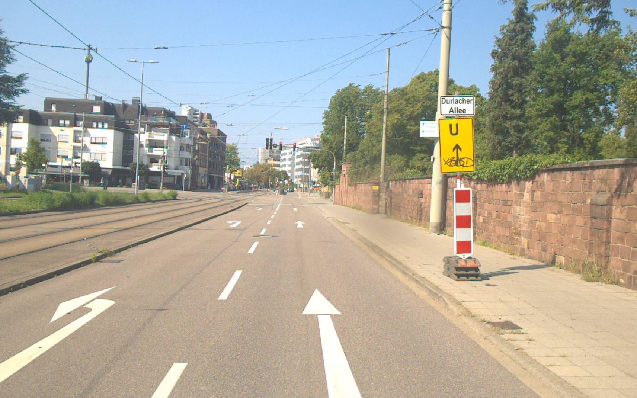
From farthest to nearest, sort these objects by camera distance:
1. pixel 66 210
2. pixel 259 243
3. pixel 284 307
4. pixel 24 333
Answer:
pixel 66 210, pixel 259 243, pixel 284 307, pixel 24 333

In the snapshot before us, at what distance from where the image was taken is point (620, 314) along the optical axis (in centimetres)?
725

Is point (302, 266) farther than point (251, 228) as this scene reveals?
No

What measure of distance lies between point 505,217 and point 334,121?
58.8 m

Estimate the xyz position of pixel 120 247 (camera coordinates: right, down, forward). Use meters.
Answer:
(-4.68, 1.10, 14.16)

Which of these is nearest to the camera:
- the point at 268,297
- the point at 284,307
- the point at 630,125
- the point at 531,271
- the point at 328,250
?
the point at 284,307

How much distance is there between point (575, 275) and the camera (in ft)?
34.5

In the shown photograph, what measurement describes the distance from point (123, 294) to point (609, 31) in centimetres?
749

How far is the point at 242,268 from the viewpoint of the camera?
1137 cm

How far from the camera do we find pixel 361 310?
7.57 metres

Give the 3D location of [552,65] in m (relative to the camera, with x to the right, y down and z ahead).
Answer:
(19.71, -10.75, 50.71)

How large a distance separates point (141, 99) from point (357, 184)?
1755 centimetres

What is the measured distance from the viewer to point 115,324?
6.60 meters

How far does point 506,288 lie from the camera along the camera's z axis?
9.13 meters

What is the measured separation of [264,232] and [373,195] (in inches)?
665

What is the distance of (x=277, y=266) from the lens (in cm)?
1185

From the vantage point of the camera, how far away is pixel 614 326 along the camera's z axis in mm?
6659

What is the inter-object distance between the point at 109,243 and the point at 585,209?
35.9ft

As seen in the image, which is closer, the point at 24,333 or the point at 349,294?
the point at 24,333

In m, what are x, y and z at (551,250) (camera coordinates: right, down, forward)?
(4.72, 1.00, 12.24)

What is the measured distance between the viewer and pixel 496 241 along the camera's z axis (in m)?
15.7

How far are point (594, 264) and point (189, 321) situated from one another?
718cm

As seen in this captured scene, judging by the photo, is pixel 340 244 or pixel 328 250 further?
pixel 340 244
